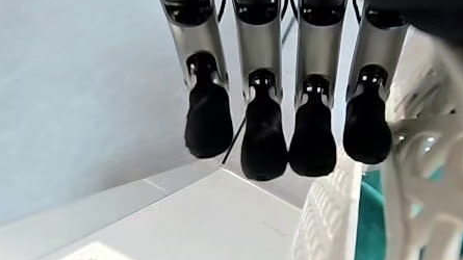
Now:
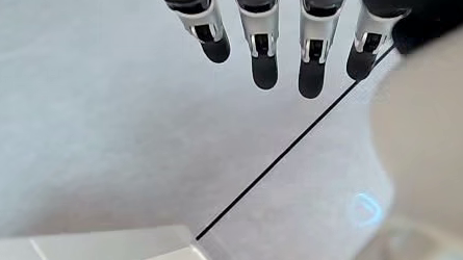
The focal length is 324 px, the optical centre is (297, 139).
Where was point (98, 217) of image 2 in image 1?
[147, 173]
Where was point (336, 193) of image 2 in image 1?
hidden
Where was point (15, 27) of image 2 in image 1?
[1, 44]
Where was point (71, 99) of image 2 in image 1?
[80, 90]
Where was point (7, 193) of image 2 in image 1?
[72, 178]
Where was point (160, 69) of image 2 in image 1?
[140, 39]
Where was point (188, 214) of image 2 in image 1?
hidden
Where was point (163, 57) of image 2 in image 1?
[138, 27]
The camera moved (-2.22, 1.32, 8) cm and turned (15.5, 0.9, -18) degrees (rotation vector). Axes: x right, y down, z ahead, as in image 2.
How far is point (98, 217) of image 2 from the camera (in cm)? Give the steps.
In image 1: (147, 173)
Lens distortion: small
Without the rotation = (147, 173) rotated by (-15.5, -0.9, 18) degrees = (116, 212)
Parallax in x = 116 − 98 = 18 px
Pixels from centre = 116 − 297 = -181 px
Depth = (focal length × move right − pixels from centre × move ahead) / parallax = (324 × (-2.22) − (-181) × 8) / 18 = (-719.28 − (-1448)) / 18 = 728.72 / 18 = 40.5 cm
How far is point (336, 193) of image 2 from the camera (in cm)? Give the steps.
In image 1: hidden, so can't triangulate
Depth ≈ 41.8 cm
